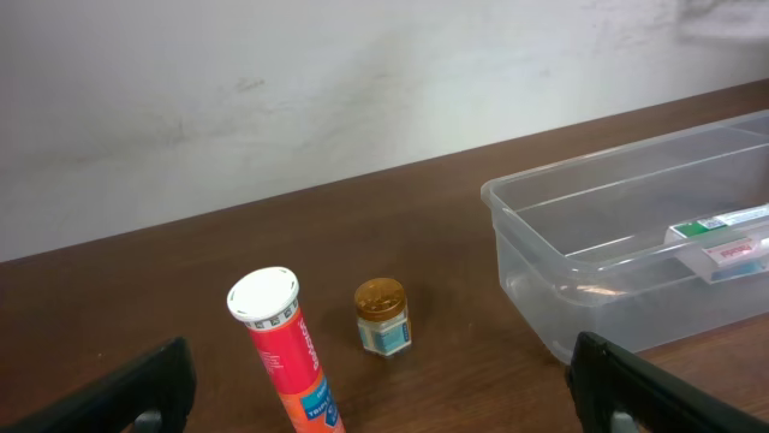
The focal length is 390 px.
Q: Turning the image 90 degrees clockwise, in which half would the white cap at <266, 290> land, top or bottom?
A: Top.
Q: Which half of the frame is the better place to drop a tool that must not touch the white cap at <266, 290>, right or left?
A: Right.
